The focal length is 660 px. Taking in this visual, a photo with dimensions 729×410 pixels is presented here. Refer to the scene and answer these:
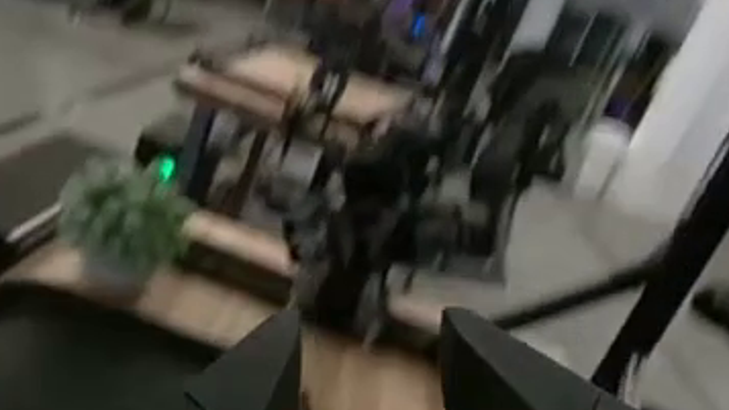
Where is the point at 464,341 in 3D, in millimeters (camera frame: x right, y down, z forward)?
(14, 19, 93)

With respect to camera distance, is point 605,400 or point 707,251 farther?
point 707,251

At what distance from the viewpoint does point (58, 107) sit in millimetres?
3825

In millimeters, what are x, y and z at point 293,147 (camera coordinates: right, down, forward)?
(-216, -169, 1968)

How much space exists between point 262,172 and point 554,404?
2.677 m

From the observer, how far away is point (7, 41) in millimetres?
4626

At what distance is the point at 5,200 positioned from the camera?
2657 mm

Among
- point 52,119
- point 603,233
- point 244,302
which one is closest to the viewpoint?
point 244,302

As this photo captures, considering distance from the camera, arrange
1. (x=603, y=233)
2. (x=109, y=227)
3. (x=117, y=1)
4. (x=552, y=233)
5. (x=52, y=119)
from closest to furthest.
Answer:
(x=109, y=227) → (x=52, y=119) → (x=552, y=233) → (x=603, y=233) → (x=117, y=1)

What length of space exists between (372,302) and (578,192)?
4.781 m

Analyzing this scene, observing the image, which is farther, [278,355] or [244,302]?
[244,302]

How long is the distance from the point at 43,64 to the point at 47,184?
198.0cm

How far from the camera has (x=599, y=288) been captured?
84.4 centimetres

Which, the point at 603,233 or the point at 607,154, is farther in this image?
the point at 607,154

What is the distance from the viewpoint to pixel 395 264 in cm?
67.5

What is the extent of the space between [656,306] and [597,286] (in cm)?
7.2

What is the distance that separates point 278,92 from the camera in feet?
6.840

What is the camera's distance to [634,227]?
526.0 centimetres

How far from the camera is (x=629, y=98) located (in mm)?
5230

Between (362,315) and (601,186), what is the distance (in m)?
4.777

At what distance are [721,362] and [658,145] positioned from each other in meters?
2.074

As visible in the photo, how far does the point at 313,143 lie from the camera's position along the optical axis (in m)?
1.911

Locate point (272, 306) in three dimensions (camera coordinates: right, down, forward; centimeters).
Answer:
(-12.3, 13.5, 86.7)
